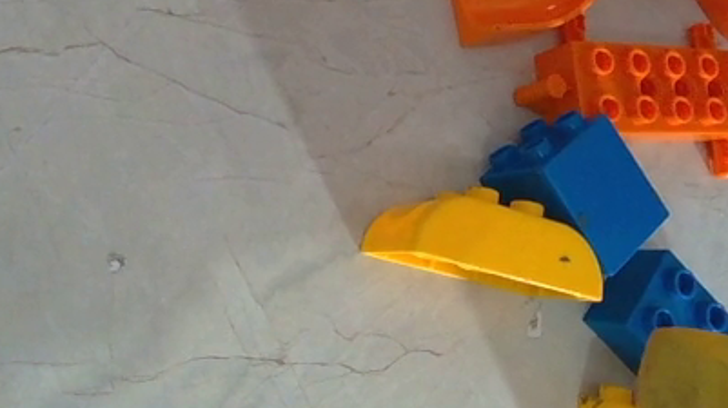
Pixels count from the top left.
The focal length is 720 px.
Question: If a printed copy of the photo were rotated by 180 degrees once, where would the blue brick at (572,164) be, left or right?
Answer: left

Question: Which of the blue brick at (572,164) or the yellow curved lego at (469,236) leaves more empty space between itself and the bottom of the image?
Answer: the blue brick

